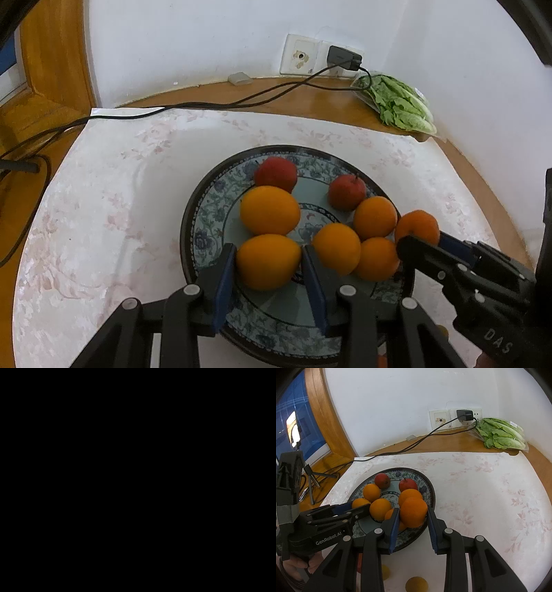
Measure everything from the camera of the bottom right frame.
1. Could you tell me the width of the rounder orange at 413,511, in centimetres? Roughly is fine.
3
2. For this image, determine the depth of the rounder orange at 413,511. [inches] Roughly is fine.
4
